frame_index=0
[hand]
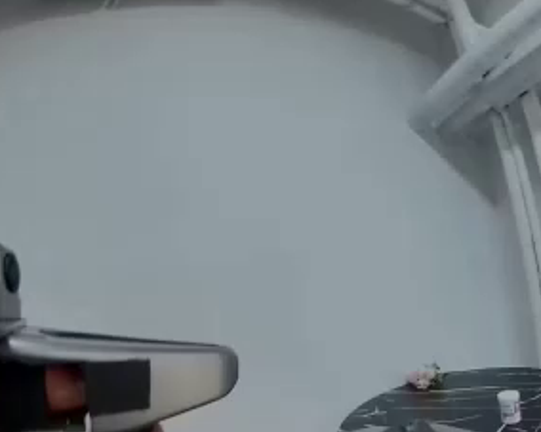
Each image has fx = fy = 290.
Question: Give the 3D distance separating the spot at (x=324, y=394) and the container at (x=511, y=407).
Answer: Close to 0.73 m.

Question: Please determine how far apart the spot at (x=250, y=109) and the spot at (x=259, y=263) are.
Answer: It comes to 0.71 m.

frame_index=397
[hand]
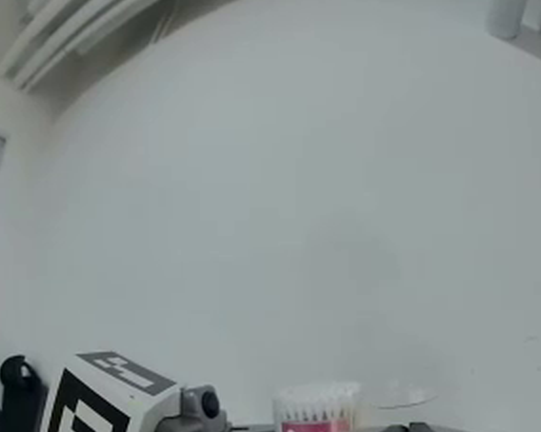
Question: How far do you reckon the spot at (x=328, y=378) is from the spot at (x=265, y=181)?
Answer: About 0.61 m, straight-line.

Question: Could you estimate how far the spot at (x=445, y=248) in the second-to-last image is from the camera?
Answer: The depth is 1.29 m.

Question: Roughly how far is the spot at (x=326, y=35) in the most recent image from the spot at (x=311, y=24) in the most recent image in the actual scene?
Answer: That's roughly 0.12 m.

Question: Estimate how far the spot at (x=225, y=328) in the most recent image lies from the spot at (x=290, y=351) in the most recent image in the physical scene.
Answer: About 0.22 m apart.

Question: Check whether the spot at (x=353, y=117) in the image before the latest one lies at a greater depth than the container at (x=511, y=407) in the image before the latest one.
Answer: yes

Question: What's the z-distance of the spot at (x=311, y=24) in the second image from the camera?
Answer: The spot at (x=311, y=24) in the second image sits about 1.16 m away.

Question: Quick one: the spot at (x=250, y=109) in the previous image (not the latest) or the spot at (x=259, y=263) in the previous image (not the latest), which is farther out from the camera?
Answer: The spot at (x=250, y=109) in the previous image (not the latest), it's more distant.

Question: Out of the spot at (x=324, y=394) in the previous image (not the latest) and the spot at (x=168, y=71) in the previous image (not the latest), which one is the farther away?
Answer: The spot at (x=168, y=71) in the previous image (not the latest), I'd say.

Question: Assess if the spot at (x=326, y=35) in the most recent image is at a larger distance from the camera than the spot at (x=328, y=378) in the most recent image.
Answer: yes

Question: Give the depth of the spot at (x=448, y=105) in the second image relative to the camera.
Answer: Depth: 0.76 m.

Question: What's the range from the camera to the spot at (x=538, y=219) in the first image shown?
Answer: Somewhere near 0.97 m.

